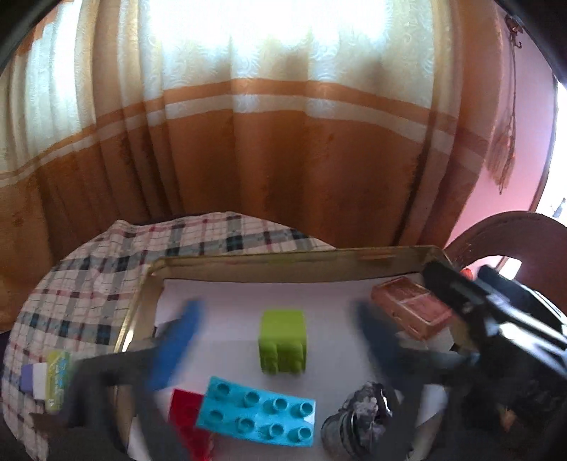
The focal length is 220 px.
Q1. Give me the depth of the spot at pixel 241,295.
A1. Maybe 198 mm.

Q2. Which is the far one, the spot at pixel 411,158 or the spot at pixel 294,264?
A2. The spot at pixel 411,158 is further away.

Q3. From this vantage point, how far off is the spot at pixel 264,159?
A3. Depth: 398 mm.

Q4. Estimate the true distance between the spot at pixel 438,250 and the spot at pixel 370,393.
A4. It comes to 150 mm.

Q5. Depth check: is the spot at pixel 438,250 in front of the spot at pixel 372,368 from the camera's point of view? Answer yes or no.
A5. No

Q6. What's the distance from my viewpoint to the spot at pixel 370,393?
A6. It's about 105 mm away.

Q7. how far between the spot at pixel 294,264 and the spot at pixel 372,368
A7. That's roughly 115 mm.

